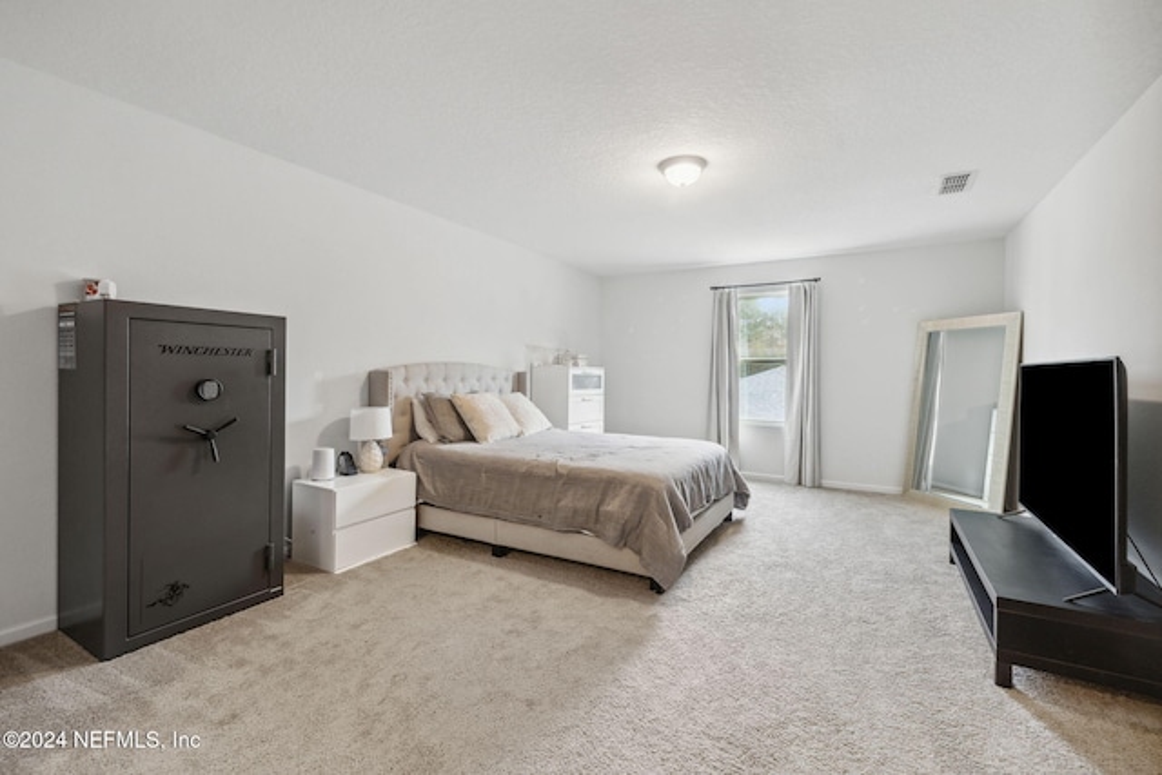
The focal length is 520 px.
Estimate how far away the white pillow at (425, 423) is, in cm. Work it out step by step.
Opposite edges: (414, 396), (434, 443)
True size ≈ 38.9 cm
Size in the image = √((434 - 414)² + (443 - 396)²) = 51 px
Distance = focal length · true size / size in the image = 520 · 38.9 / 51 = 396.6 cm
